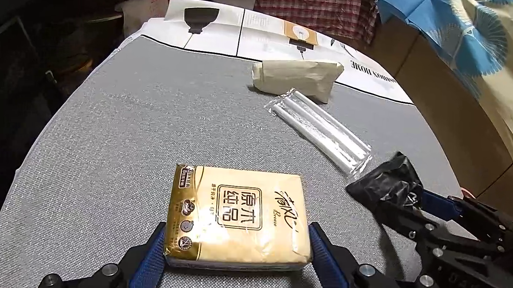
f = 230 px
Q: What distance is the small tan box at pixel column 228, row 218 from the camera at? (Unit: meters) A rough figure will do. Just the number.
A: 0.10
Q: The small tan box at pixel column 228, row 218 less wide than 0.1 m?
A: Yes.
